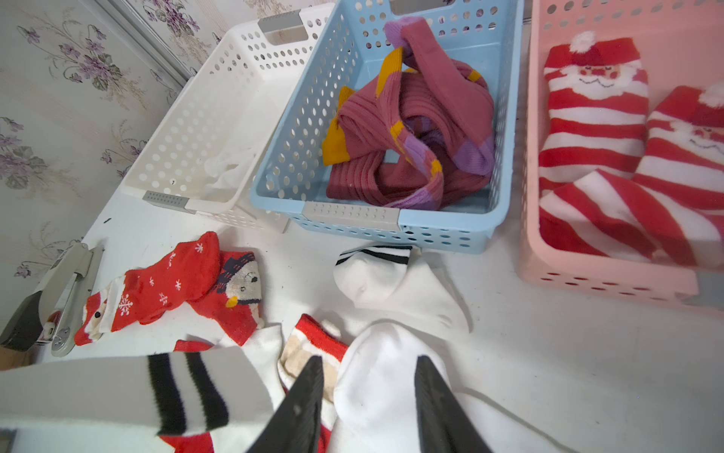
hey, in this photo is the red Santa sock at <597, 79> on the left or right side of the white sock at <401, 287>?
right
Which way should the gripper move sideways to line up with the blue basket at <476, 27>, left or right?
right
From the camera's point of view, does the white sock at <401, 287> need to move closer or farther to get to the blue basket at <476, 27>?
farther
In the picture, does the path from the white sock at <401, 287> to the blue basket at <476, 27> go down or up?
up
